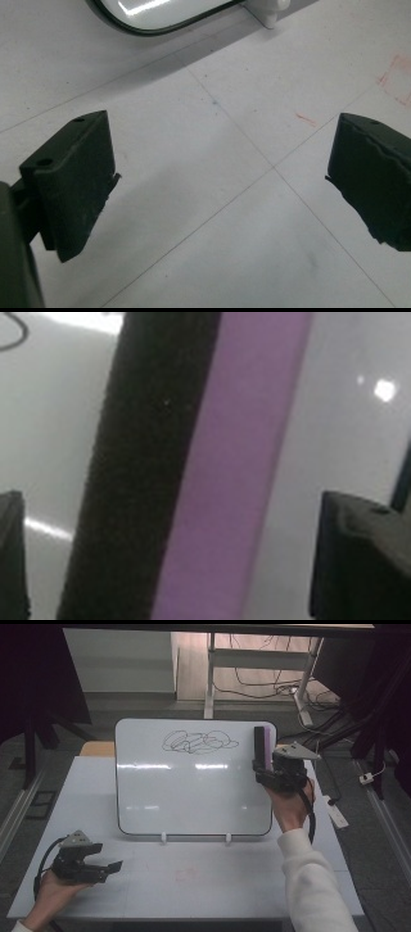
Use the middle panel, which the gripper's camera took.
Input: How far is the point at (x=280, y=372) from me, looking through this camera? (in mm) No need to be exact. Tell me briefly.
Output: Close to 116 mm.
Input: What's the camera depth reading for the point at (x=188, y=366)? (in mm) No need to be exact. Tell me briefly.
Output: 116 mm, roughly.
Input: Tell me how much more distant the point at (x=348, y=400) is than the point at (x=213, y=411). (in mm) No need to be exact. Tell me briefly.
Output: Just about 27 mm.
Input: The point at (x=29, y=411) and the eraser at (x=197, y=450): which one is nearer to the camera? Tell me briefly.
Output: The eraser at (x=197, y=450), it seems.
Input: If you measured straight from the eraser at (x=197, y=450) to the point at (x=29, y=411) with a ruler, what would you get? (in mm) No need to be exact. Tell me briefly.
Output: Just about 59 mm.
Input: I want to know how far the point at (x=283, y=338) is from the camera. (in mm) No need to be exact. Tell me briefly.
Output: The depth is 116 mm.
